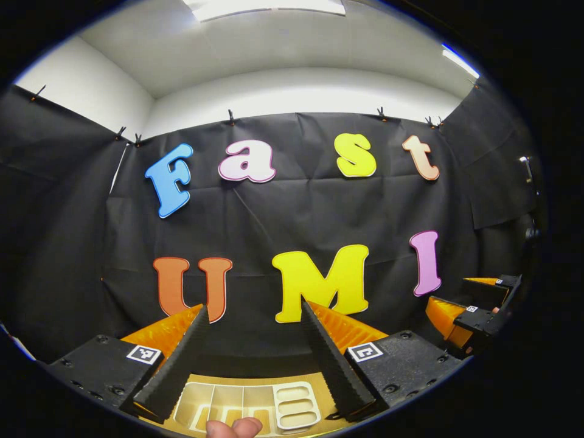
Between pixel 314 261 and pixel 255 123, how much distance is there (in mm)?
675

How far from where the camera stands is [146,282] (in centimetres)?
50.8

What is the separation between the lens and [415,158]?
73.9cm

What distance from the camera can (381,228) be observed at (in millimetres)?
674

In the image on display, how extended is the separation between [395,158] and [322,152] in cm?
35.2

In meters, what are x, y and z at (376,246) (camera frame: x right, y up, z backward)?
(0.309, -0.110, -0.654)

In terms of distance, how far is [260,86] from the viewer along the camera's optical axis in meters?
1.127

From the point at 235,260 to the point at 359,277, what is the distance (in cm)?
42.5

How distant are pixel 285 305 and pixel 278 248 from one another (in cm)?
21.2

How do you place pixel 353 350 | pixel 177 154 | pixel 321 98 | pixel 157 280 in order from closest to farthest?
pixel 353 350 < pixel 157 280 < pixel 177 154 < pixel 321 98

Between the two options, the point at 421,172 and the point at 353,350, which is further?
the point at 421,172

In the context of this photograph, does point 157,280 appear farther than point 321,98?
No

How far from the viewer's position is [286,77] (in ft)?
3.873

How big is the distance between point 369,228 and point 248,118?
28.38 inches

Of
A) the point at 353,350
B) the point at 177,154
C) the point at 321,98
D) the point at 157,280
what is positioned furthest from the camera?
the point at 321,98

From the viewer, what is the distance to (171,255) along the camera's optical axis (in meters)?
0.549

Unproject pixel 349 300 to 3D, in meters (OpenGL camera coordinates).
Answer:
(0.209, -0.314, -0.599)

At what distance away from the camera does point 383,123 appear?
81.3cm

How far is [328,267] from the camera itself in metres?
0.612

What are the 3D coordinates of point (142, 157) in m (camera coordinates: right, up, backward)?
(-0.639, 0.317, -0.629)

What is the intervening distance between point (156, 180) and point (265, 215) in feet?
1.484

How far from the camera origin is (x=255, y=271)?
23.05 inches

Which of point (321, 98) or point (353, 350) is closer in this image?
point (353, 350)
